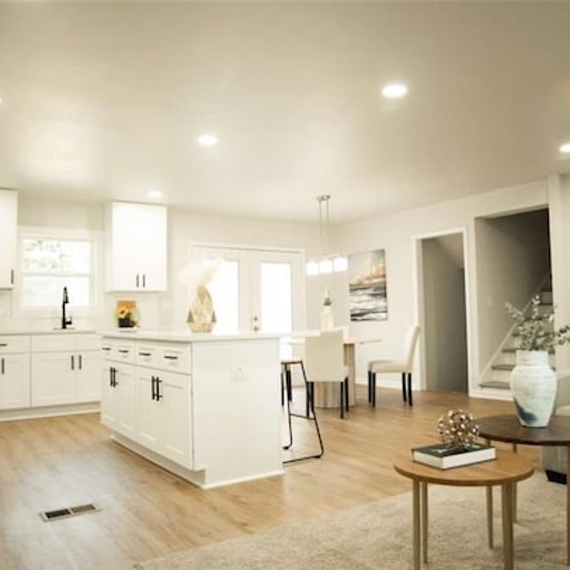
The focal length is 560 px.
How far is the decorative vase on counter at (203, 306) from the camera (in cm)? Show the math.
Edge pixels: (201, 284), (201, 333)
Real size ≈ 33.6 cm
Size in pixels = 333 − 284 = 49 px
Depth = focal length × real size ÷ size in pixels = 560 × 33.6 ÷ 49 = 384.0 cm
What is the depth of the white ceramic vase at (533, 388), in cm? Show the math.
Edge pixels: (533, 350), (533, 427)
Real size ≈ 34.3 cm
Size in pixels = 427 − 350 = 77 px
Depth = focal length × real size ÷ size in pixels = 560 × 34.3 ÷ 77 = 249.5 cm
